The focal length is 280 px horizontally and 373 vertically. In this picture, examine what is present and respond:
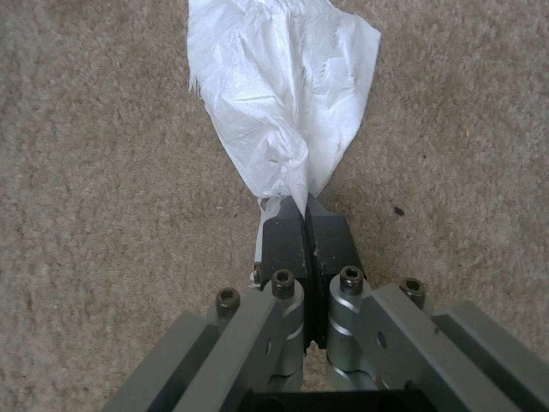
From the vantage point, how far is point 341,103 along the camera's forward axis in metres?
0.14

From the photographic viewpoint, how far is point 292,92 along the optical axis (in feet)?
0.44

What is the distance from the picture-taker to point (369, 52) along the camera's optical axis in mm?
141

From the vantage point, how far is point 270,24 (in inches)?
5.34

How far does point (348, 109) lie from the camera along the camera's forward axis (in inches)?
5.38

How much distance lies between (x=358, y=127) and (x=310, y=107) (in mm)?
25

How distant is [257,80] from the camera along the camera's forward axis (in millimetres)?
131

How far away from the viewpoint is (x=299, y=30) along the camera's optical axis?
0.455 ft

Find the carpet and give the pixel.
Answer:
(86, 172)

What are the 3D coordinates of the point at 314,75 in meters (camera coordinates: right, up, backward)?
(0.019, 0.048, -0.138)

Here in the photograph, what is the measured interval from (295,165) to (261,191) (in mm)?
19

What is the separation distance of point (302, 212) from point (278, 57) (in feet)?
0.19

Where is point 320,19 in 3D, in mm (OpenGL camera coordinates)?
(23, 71, -140)

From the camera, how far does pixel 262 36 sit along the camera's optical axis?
135mm

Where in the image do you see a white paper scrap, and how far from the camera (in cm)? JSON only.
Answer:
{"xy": [282, 96], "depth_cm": 13.3}
